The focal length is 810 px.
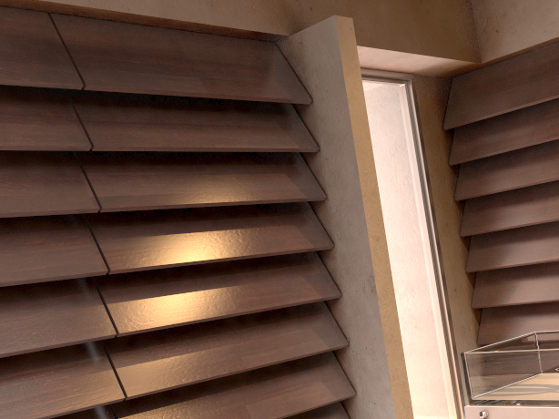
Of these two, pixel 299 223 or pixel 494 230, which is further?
pixel 494 230

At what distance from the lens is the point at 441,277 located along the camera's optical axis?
4049mm

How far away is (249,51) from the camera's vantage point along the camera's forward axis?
123 inches

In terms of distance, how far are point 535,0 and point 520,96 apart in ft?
1.52

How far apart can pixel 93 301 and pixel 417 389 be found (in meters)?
1.94

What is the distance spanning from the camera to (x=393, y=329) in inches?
117

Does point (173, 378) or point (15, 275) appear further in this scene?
point (173, 378)

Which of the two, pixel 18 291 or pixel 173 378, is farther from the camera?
pixel 173 378

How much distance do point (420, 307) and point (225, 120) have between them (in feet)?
5.17

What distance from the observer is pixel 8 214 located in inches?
88.7

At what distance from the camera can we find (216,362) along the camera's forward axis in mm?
2660

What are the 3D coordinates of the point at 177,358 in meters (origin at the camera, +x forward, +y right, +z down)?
(2.58, -0.33, 0.48)

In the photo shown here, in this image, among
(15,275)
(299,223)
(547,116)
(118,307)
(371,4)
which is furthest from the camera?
(547,116)

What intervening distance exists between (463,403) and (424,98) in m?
1.57

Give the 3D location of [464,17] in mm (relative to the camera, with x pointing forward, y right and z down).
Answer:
(4110, 942, -974)

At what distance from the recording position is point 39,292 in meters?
2.36

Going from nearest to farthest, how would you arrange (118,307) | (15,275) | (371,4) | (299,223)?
(15,275), (118,307), (299,223), (371,4)

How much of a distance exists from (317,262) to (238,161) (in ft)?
1.67

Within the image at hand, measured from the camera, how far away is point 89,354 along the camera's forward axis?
2.42m

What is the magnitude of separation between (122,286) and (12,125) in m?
0.59

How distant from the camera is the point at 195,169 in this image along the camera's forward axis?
110 inches

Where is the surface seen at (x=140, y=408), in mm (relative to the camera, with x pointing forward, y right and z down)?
(2506, -431, 619)

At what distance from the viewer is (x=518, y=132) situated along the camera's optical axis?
13.0 feet
